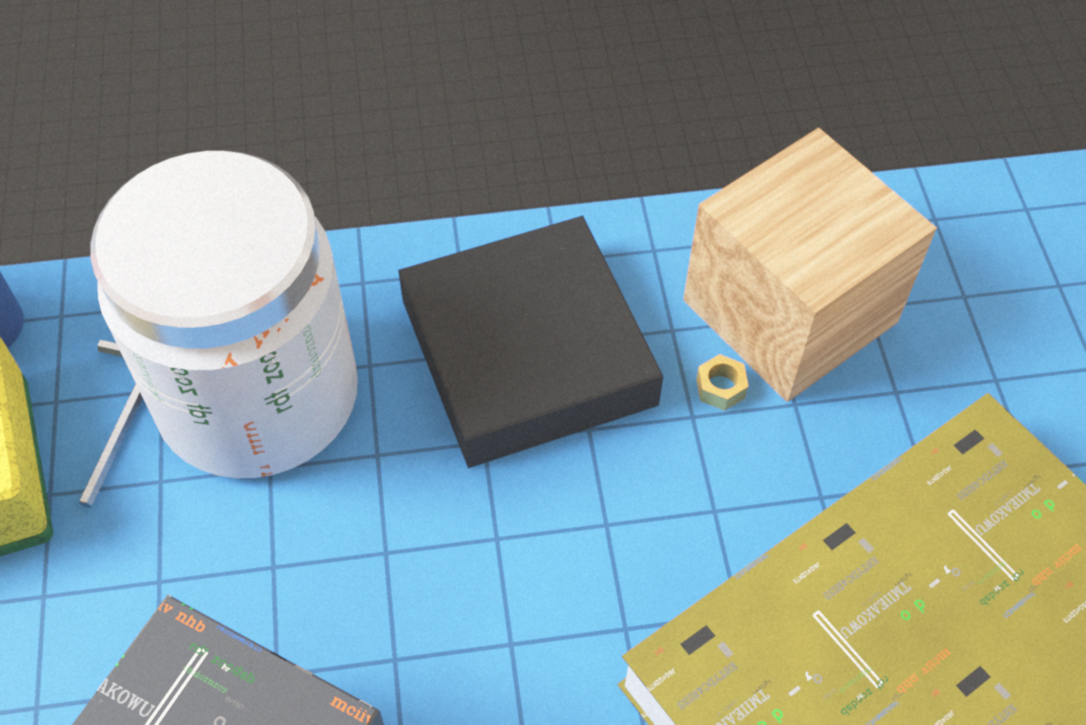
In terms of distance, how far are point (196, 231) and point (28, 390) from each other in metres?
0.12

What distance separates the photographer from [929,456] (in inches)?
16.82

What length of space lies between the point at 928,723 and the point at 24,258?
136.8 cm

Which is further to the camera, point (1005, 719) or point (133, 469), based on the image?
point (133, 469)

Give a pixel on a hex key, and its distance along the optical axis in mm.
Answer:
(114, 435), 454 mm

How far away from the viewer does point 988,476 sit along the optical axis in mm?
423

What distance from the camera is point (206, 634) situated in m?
0.34

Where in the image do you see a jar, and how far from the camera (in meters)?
(227, 311), 0.373 meters

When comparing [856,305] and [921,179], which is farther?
[921,179]

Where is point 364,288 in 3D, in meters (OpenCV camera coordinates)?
(-0.066, -0.028, 0.493)

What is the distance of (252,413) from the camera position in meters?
0.41

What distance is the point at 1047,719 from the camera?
381 mm

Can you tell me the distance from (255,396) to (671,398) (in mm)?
148

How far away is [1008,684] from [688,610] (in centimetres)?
9.5

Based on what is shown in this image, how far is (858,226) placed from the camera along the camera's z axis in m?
0.44

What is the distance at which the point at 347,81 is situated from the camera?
1681 mm

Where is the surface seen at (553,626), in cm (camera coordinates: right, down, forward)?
(0.3, 8.4, 42.3)

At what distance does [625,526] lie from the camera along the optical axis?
44.2 cm

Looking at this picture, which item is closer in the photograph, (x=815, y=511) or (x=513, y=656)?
(x=513, y=656)
